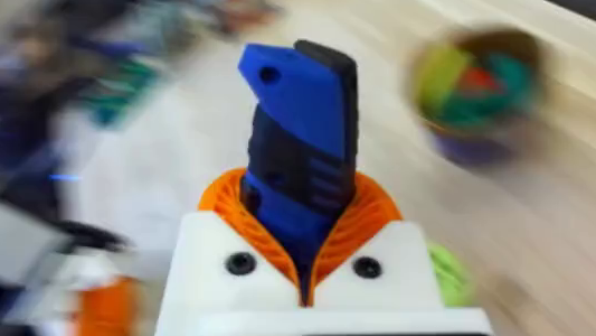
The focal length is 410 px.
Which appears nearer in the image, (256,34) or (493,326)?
(493,326)

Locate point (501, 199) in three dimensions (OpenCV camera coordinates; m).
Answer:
(0.218, 0.034, 0.439)

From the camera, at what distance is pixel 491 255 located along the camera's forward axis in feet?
1.37

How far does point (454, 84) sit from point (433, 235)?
0.552 feet

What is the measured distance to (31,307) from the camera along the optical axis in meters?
0.41

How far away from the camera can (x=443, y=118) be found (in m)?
0.44

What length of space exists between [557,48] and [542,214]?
221 mm

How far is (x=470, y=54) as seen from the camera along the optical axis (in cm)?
45.7

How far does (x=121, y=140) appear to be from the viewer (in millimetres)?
818

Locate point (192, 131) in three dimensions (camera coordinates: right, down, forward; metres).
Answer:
(-0.188, -0.066, 0.731)

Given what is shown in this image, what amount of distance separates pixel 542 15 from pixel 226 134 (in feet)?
1.61

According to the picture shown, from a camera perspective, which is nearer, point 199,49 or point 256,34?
point 256,34

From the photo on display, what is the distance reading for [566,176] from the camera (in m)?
0.42

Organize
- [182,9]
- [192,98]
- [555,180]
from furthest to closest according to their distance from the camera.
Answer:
[182,9], [192,98], [555,180]

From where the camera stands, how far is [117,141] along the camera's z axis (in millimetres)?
822

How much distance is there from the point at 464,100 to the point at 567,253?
0.584ft

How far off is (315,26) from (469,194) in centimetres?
42.6

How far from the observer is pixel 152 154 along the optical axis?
74.9cm

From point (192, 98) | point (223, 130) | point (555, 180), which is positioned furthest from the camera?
point (192, 98)

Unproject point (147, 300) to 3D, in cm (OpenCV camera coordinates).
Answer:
(-21.3, 18.7, 58.4)

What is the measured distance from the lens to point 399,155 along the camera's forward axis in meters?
0.52

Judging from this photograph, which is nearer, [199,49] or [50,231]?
[50,231]

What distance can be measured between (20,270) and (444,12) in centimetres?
62.5
